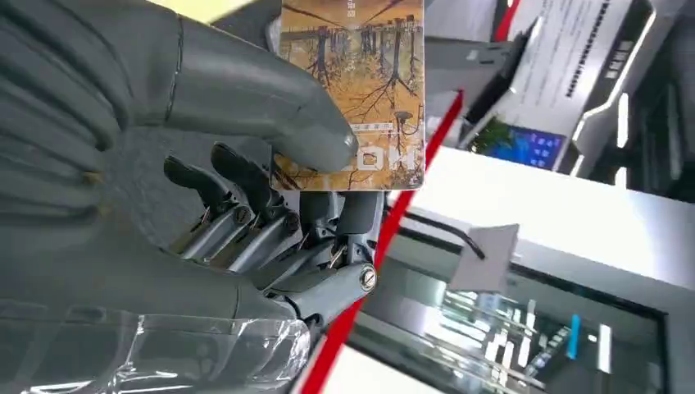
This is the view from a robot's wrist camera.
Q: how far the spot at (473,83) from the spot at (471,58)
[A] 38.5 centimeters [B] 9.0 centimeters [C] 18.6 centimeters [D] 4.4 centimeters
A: [B]
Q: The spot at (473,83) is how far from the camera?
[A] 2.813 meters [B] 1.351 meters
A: [B]
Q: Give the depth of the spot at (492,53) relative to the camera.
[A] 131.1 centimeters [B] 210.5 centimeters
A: [A]
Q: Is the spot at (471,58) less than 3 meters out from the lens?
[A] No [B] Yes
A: [B]
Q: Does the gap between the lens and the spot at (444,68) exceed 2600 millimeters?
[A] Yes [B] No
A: [B]
